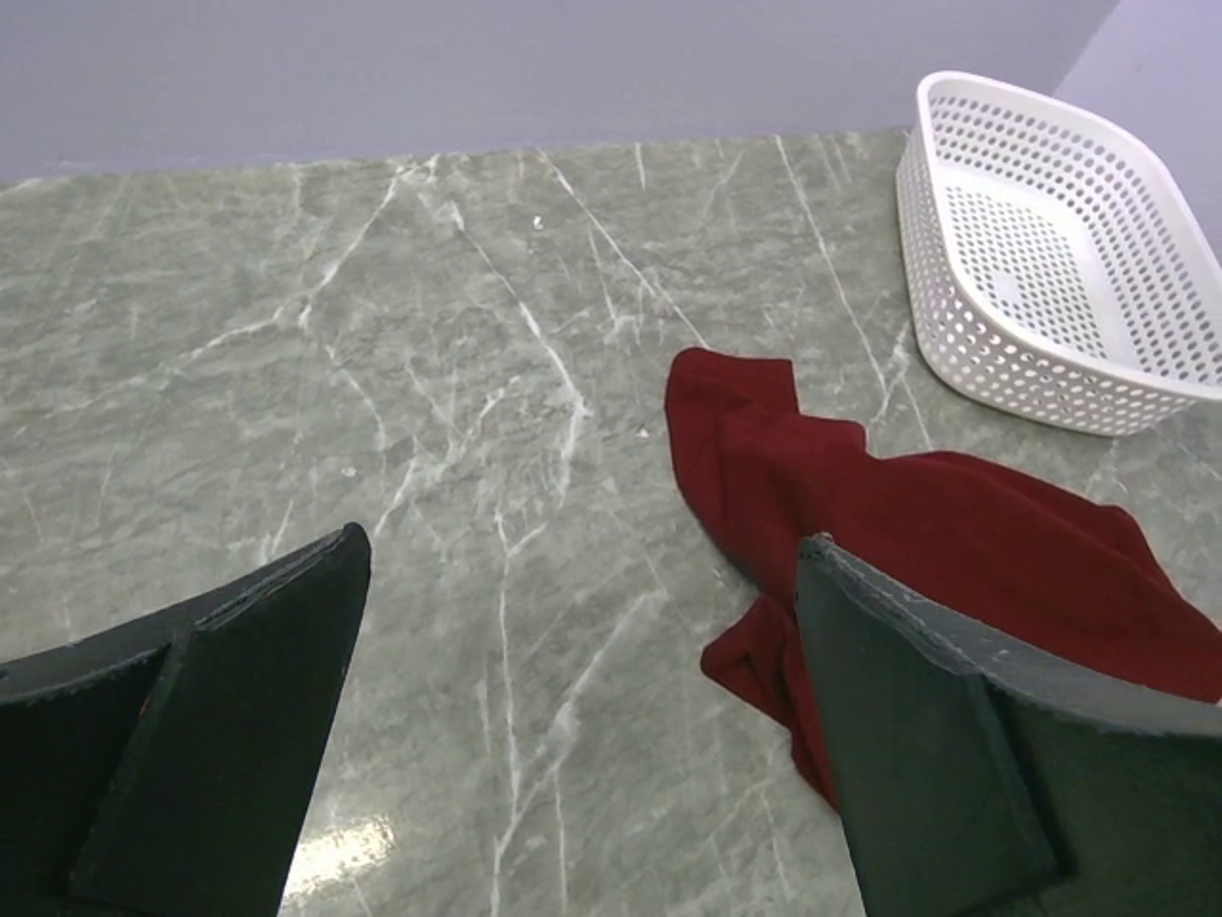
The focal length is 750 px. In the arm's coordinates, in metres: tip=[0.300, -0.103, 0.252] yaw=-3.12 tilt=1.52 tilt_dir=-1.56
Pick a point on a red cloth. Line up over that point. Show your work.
Red cloth: pixel (1054, 568)
Spot straight below the gripper: (486, 806)
Gap right in the picture: about 0.256 m
Gap up in the picture: about 0.100 m
Picture right, in the arm's axes = (cos(yaw), sin(yaw)) = (cos(-3.12), sin(-3.12)) = (-1.000, -0.022)
Picture up, in the arm's axes = (-sin(yaw), cos(yaw)) = (0.022, -1.000)
Move = gap right * picture right + gap up * picture up = 0.256 * (-1.000, -0.022) + 0.100 * (0.022, -1.000) = (-0.254, -0.106) m
Target = tip + move = (0.300, -0.103) + (-0.254, -0.106) = (0.046, -0.209) m
Distance to move = sqrt((-0.254)^2 + (-0.106)^2) = 0.275 m
Lined up to begin with (within 0.02 m)? 0.275 >= 0.02, so no
